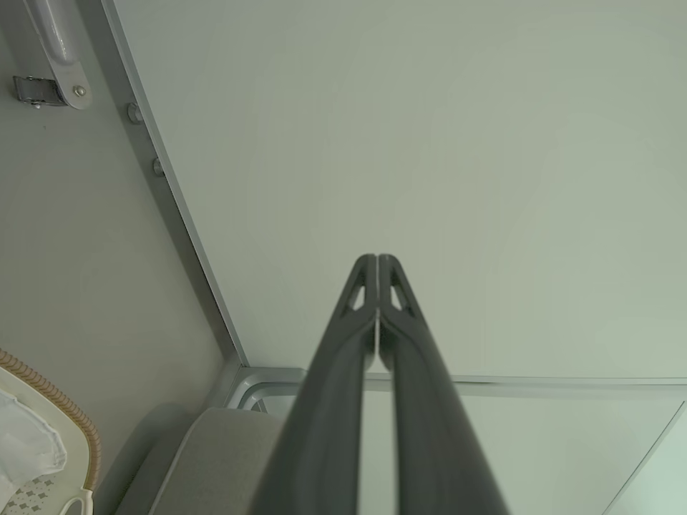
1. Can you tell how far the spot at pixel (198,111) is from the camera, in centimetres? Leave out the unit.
58.3
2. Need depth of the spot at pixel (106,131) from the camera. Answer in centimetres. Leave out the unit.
60.4
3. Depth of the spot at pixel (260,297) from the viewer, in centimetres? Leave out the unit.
81.3
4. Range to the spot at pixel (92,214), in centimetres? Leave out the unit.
58.4
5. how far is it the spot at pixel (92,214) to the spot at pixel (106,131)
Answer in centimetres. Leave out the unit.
14.7
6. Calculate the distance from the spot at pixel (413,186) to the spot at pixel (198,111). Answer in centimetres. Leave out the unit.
38.1
